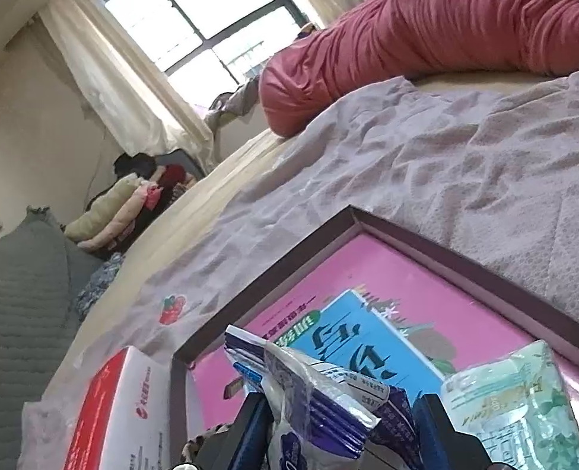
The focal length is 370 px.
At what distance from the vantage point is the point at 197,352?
33.0 cm

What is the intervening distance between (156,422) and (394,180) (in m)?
0.320

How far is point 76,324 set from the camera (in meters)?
1.279

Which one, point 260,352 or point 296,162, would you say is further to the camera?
point 296,162

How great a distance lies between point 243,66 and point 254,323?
357.4 centimetres

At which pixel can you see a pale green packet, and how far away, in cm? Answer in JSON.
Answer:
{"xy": [524, 416], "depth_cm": 9.6}

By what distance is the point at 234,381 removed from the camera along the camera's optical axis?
28.0cm

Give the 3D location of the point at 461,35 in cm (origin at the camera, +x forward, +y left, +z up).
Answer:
(50.9, -26.9, 35.7)

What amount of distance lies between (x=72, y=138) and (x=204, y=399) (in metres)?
2.956

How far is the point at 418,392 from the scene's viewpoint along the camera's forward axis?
16.7 cm

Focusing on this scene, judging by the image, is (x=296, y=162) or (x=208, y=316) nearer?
(x=208, y=316)

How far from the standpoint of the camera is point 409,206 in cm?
29.8

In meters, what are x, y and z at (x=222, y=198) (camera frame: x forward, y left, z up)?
(1.009, 0.187, 0.104)

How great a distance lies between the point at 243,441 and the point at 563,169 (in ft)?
0.906

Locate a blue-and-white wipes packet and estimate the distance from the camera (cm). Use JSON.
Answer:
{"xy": [328, 423], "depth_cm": 7.5}

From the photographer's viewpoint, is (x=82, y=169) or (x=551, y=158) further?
(x=82, y=169)

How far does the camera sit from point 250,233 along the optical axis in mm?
542

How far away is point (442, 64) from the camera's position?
2.142 feet

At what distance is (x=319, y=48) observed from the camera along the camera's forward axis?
95.2 centimetres
